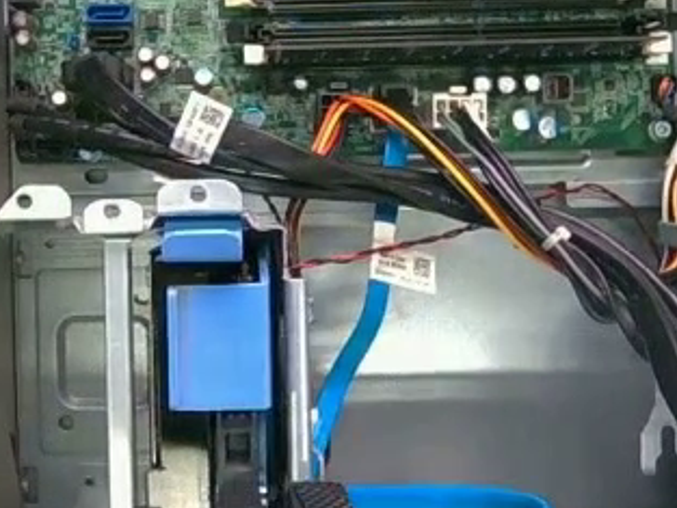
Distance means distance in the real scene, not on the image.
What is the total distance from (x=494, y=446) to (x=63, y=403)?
0.17 meters

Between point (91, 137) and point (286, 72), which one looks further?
point (286, 72)

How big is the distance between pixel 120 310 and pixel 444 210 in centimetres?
12.6

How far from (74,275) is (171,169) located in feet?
0.29

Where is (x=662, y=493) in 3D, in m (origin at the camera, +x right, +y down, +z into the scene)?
(0.124, 0.092, 0.356)

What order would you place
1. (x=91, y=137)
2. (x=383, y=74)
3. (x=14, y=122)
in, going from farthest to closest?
(x=383, y=74) → (x=14, y=122) → (x=91, y=137)

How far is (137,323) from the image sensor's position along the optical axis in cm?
18.3

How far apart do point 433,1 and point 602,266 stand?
0.367ft

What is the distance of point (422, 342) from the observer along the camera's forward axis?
1.129 ft

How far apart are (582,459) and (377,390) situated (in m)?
0.08

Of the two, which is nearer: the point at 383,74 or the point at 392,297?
the point at 383,74

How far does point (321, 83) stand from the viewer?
1.027ft

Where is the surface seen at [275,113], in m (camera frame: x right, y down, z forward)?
(-0.023, -0.052, 0.315)

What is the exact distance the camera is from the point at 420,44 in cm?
28.6

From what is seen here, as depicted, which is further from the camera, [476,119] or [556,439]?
[556,439]

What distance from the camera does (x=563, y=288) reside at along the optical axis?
349mm

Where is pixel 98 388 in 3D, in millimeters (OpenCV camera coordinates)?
(-92, 52, 324)

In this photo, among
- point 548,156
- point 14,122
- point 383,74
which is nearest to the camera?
point 14,122

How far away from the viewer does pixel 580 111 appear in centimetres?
32.7

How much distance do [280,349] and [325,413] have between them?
92 millimetres

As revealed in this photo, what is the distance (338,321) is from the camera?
339 mm

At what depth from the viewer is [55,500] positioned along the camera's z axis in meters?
0.32

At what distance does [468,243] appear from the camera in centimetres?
34.3
